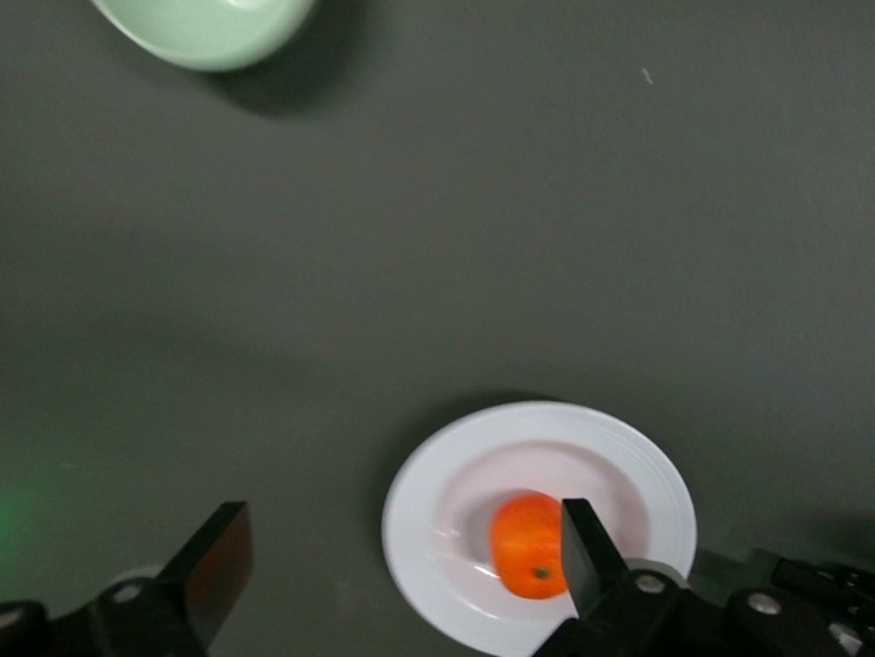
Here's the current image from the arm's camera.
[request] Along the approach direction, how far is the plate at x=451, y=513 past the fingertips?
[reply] 223 mm.
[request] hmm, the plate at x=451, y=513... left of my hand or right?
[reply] Right.
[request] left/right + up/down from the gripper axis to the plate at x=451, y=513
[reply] 18 mm right, then 91 mm down.
